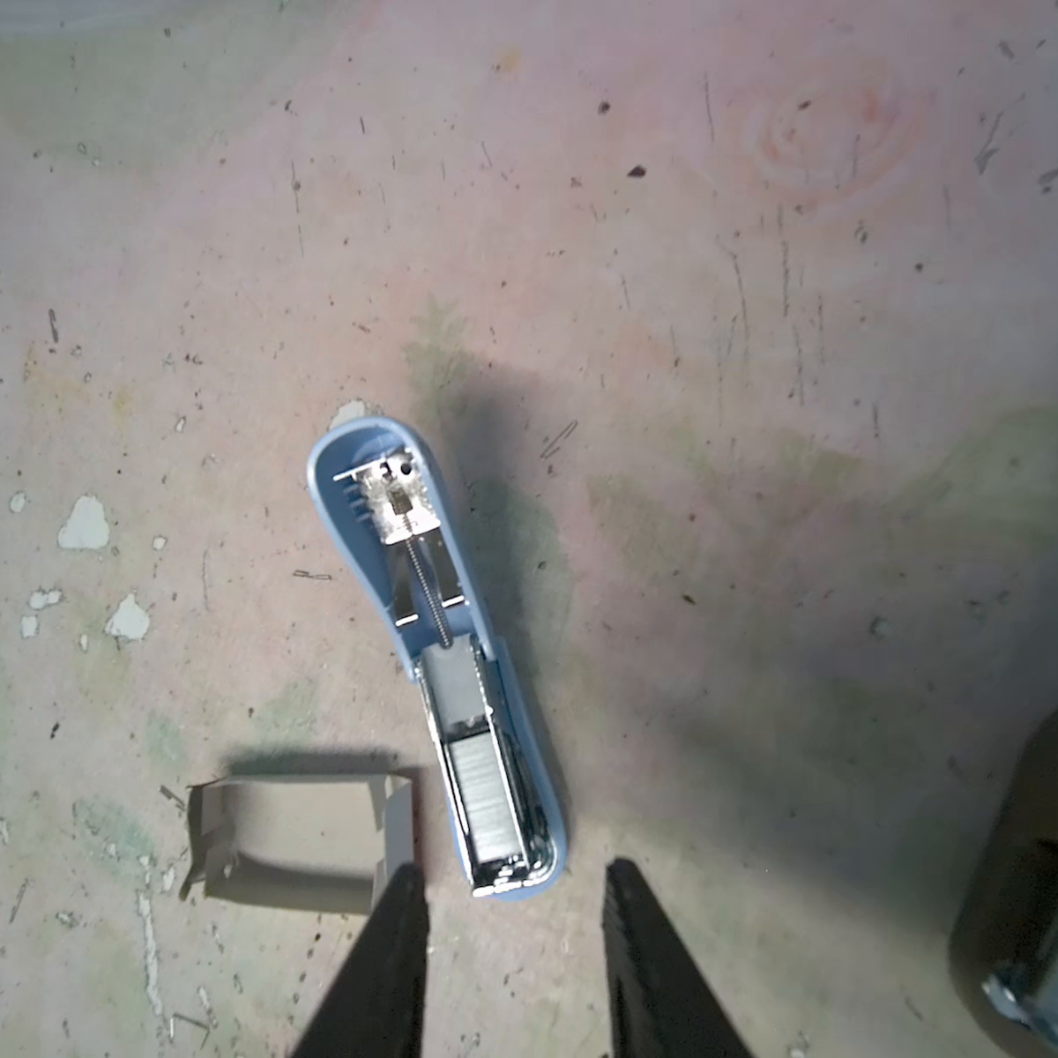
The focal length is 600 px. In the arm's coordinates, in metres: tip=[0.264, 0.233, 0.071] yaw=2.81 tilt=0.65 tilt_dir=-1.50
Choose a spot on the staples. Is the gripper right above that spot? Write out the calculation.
Staples: pixel (485, 805)
Where the gripper would land: (564, 803)
Error right in the image ≈ -0.017 m
Error up in the image ≈ 0.000 m
Image right, in the arm's axes = (cos(yaw), sin(yaw)) = (cos(2.81), sin(2.81)) = (-0.946, 0.326)
Image up, in the arm's axes = (-sin(yaw), cos(yaw)) = (-0.326, -0.946)
Move = error right × image right + error up × image up = -0.017 × (-0.946, 0.326) + 0.000 × (-0.326, -0.946) = (0.016, -0.006) m
New position = tip + move = (0.264, 0.233) + (0.016, -0.006) = (0.280, 0.227) m
Length of the move = √(0.016² + (-0.006)²) = 0.017 m
Lined up (within 0.02 m)? 0.017 < 0.02, so yes
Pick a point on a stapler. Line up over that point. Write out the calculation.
Stapler: pixel (443, 659)
Where the gripper would land: (564, 803)
Error right in the image ≈ -0.027 m
Error up in the image ≈ 0.033 m
Image right, in the arm's axes = (cos(yaw), sin(yaw)) = (cos(2.81), sin(2.81)) = (-0.946, 0.326)
Image up, in the arm's axes = (-sin(yaw), cos(yaw)) = (-0.326, -0.946)
Move = error right × image right + error up × image up = -0.027 × (-0.946, 0.326) + 0.033 × (-0.326, -0.946) = (0.015, -0.040) m
New position = tip + move = (0.264, 0.233) + (0.015, -0.040) = (0.279, 0.193) m
Length of the move = √(0.015² + (-0.040)²) = 0.043 m
Lined up already (within 0.02 m)? 0.043 ≥ 0.02, so no
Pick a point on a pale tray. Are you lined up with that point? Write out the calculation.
Pale tray: pixel (297, 830)
Where the gripper would land: (564, 803)
Error right in the image ≈ -0.078 m
Error up in the image ≈ -0.013 m
Image right, in the arm's axes = (cos(yaw), sin(yaw)) = (cos(2.81), sin(2.81)) = (-0.946, 0.326)
Image up, in the arm's axes = (-sin(yaw), cos(yaw)) = (-0.326, -0.946)
Move = error right × image right + error up × image up = -0.078 × (-0.946, 0.326) + (-0.013) × (-0.326, -0.946) = (0.078, -0.013) m
New position = tip + move = (0.264, 0.233) + (0.078, -0.013) = (0.342, 0.220) m
Length of the move = √(0.078² + (-0.013)²) = 0.079 m
Lined up (within 0.02 m)? 0.079 ≥ 0.02, so no
